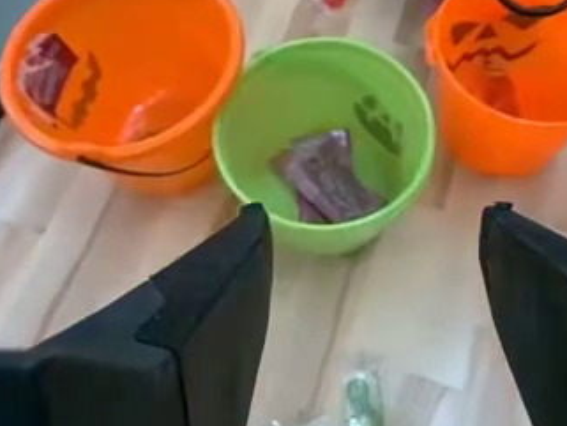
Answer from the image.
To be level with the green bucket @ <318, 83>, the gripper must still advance 13.5in.
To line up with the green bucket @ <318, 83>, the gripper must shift left.
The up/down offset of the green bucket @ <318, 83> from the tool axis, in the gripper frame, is 2.5in down.
